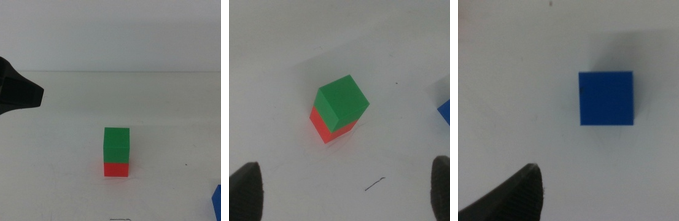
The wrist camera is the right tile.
Let me know whether the blue cube near (605, 97) exceeds 9cm in width. Reply YES or NO.
Answer: NO.
